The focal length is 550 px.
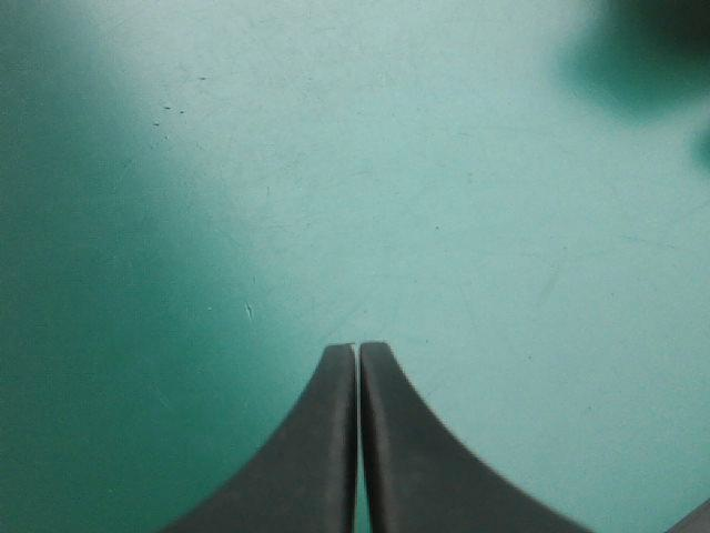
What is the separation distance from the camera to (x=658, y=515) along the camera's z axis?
21.2cm

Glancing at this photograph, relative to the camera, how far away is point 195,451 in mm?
239

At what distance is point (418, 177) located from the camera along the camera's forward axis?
29.6 centimetres

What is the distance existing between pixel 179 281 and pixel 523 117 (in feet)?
0.677

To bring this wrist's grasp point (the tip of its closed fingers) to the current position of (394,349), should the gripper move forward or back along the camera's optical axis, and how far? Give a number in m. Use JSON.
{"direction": "forward", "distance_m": 0.132}

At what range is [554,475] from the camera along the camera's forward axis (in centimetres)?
22.2

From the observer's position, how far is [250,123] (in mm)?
324

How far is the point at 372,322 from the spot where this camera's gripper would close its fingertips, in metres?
0.140

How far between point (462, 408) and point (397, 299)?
0.187 feet

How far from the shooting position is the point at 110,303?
277 mm

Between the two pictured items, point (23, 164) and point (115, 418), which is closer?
point (115, 418)

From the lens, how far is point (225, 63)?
350 millimetres

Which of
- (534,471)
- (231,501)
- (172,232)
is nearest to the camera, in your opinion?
(231,501)

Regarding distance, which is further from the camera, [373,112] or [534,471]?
[373,112]

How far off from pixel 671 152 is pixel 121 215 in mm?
294

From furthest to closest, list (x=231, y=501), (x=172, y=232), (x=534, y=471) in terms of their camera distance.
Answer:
(x=172, y=232)
(x=534, y=471)
(x=231, y=501)

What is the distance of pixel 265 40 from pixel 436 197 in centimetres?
16.1

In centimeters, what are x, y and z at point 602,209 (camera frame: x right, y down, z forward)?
(12.6, -1.5, 27.7)

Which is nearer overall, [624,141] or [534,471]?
[534,471]

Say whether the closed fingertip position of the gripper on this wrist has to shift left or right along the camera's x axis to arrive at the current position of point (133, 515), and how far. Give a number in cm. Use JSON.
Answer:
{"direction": "left", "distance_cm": 9.1}

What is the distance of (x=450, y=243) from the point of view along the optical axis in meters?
0.276

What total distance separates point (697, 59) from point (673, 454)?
8.77 inches

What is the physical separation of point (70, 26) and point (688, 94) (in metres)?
0.391

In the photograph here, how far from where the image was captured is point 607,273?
0.261m

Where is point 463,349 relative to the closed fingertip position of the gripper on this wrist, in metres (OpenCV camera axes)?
(0.049, 0.019, 0.129)

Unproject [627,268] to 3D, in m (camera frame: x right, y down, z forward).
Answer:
(0.130, 0.014, 0.261)

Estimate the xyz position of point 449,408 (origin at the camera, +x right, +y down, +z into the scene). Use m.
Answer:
(0.043, 0.073, 0.238)
